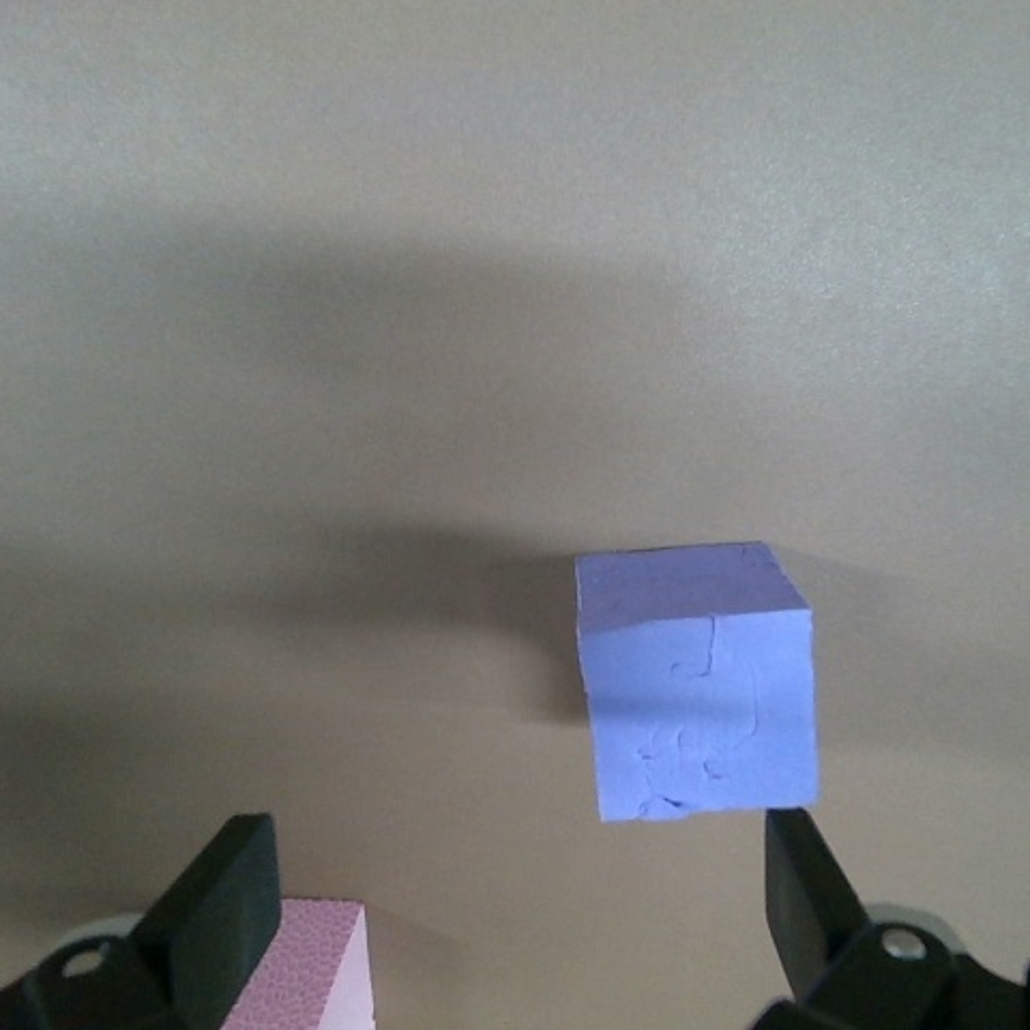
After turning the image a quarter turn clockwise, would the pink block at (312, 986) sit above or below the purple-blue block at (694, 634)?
above
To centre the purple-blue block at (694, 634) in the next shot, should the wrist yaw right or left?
right
